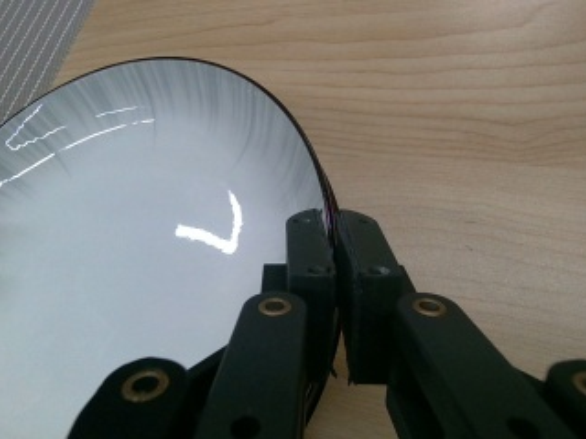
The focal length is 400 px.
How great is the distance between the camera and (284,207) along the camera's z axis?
0.452 ft

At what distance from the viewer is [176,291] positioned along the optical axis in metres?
0.156

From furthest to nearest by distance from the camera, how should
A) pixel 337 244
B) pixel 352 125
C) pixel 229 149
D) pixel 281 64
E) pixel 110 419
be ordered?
pixel 281 64 → pixel 352 125 → pixel 229 149 → pixel 337 244 → pixel 110 419

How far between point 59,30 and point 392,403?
0.322 metres

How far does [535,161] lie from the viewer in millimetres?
153

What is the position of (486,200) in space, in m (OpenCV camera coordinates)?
(0.075, -0.007, 0.153)

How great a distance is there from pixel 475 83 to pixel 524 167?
4.6 cm

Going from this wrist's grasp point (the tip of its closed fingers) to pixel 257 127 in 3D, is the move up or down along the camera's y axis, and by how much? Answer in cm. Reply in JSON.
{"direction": "up", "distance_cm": 3.9}

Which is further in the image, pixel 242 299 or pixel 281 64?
pixel 281 64

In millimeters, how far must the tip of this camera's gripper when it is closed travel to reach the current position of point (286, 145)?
37

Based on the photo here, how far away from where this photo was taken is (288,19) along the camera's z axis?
222mm

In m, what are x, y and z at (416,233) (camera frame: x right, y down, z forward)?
(0.048, 0.005, 0.155)

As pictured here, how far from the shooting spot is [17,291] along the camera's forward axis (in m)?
0.172

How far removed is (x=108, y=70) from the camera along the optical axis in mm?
166

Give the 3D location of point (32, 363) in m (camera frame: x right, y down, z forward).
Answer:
(-0.106, 0.059, 0.162)

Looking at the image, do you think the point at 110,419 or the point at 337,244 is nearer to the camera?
the point at 110,419

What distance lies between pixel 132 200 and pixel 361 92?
0.116m

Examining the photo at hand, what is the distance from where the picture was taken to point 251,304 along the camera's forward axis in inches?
2.76

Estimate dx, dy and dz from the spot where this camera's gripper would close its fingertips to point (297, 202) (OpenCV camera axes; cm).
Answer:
(-0.8, -1.2, 1.8)

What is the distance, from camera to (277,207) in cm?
14.1

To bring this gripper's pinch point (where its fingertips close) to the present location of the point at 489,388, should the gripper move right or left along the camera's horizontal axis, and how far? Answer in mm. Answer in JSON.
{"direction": "right", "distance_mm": 17}

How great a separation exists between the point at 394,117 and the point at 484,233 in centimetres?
6.5

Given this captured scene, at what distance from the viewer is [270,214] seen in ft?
0.473

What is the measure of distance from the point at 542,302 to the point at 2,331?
21.0 centimetres

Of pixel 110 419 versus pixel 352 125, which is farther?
pixel 352 125

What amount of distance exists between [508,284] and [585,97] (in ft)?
0.279

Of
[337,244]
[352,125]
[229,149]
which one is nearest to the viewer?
[337,244]
